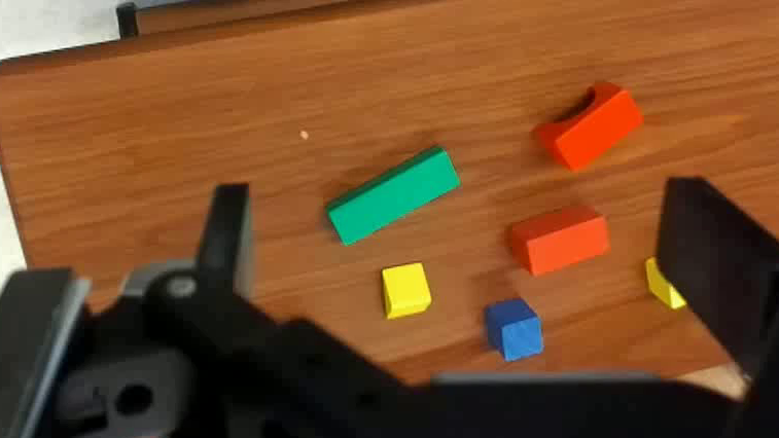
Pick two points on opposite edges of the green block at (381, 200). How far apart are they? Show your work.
Actual size ≈ 9.3 cm
Opposite edges: (334, 227), (450, 163)
Apparent size = √((450 - 334)² + (227 - 163)²) = 132 px
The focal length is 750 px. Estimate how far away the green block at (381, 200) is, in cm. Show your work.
Depth = focal length · actual size / apparent size = 750 · 9.3 / 132 = 52.8 cm
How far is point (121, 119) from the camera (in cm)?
48.3
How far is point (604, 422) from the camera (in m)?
0.086
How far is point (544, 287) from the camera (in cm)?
58.6
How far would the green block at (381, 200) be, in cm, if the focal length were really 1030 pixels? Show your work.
Depth = focal length · actual size / apparent size = 1030 · 9.3 / 132 = 72.6 cm
